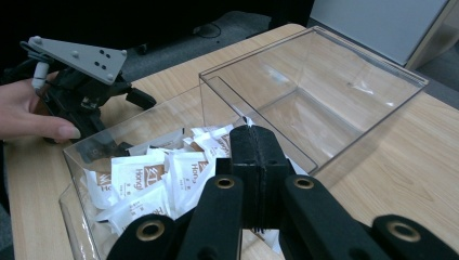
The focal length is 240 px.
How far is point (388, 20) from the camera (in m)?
1.297
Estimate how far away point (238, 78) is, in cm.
29.4
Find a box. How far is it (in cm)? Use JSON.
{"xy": [316, 89], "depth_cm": 37.7}
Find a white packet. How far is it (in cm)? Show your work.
Pixel: (138, 170)
Edges: (112, 178), (163, 174)
Size in the image = sqrt((163 - 112)^2 + (178 - 174)^2) = 51 px
True size: about 4.6 cm
Depth = focal length * true size / size in the image = 240 * 4.6 / 51 = 21.6 cm
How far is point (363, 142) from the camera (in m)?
0.220
